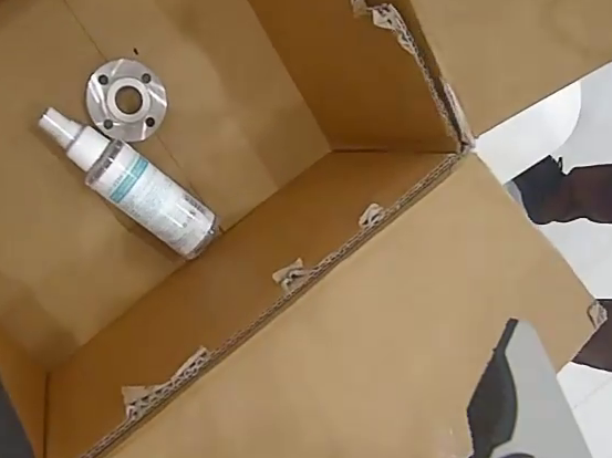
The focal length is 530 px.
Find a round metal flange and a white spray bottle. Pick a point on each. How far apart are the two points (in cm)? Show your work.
Round metal flange: pixel (125, 100), depth ≈ 36.0 cm
White spray bottle: pixel (134, 188), depth ≈ 34.4 cm
Gap in the image plane ≈ 6.5 cm
Depth gap = 36.0 - 34.4 = 1.6 cm
Distance = √(gap in the image plane² + depth gap²) = √(6.5² + 1.6²) = 6.7 cm
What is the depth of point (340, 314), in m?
0.267
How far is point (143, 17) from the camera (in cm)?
36.5
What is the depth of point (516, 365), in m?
0.108
